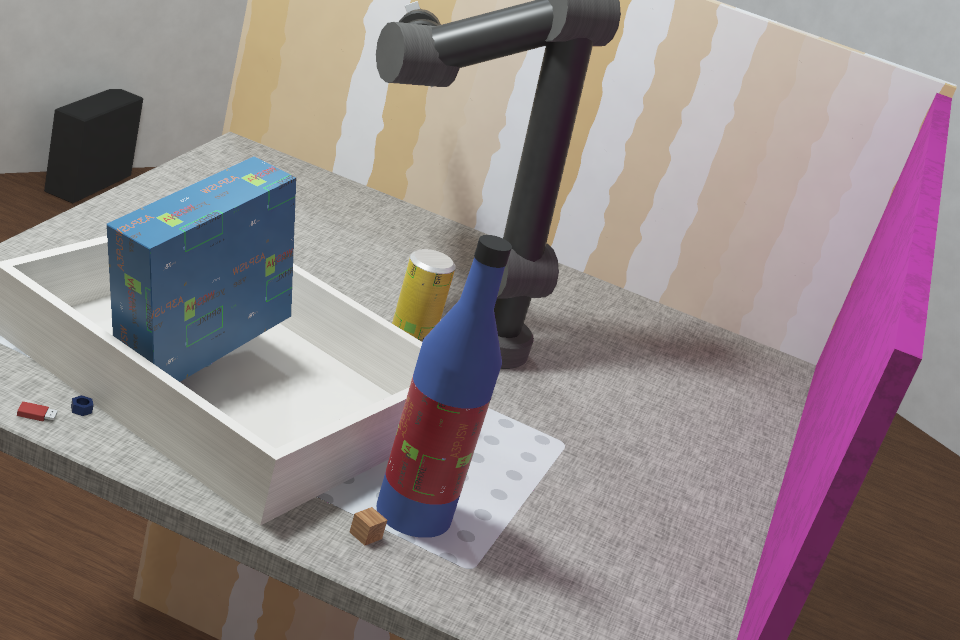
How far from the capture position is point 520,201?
1.57 meters

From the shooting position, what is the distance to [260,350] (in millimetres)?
1522

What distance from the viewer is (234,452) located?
125.2 centimetres

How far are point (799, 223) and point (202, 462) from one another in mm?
916

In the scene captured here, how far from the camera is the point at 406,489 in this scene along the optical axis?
128.4cm

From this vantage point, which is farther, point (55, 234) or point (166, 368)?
point (55, 234)

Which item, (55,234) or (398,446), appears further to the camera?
(55,234)

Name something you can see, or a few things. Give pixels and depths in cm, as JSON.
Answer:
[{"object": "cube", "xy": [368, 526], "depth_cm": 126.3}, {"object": "bottle", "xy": [446, 404], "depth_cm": 123.6}]

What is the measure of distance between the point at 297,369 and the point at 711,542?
0.49 m

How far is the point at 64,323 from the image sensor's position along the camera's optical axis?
1.35 meters

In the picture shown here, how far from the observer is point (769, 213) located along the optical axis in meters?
1.83

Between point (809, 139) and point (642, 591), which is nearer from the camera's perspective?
point (642, 591)

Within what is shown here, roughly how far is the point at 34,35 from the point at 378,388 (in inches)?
100.53

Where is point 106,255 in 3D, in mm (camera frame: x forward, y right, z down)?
(1504, -412, -71)

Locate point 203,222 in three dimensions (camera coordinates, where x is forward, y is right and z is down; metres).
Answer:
(1.310, -0.266, -0.094)

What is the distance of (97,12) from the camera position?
3.75m

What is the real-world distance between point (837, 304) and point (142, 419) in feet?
3.20

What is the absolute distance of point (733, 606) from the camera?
52.89 inches
